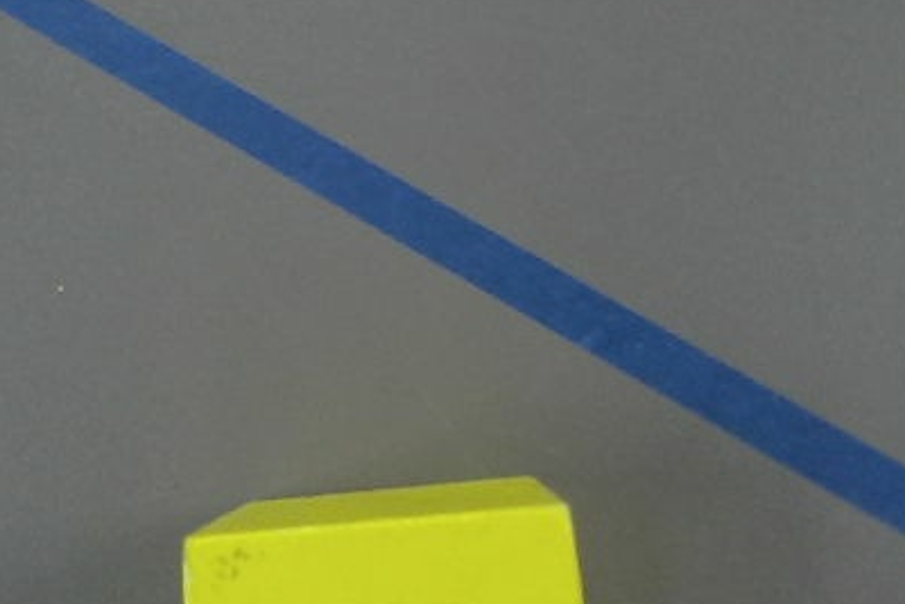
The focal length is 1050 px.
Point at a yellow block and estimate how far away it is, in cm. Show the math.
Location: (433, 589)
Edges: (184, 584), (580, 584)
Apparent size = 580 - 184 = 396 px
Physical size ≈ 4.9 cm
Depth = focal length * physical size / apparent size = 1050 * 4.9 / 396 = 13.0 cm
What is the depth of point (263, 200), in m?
0.19
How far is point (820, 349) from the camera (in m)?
0.18
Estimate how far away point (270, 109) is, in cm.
19.3
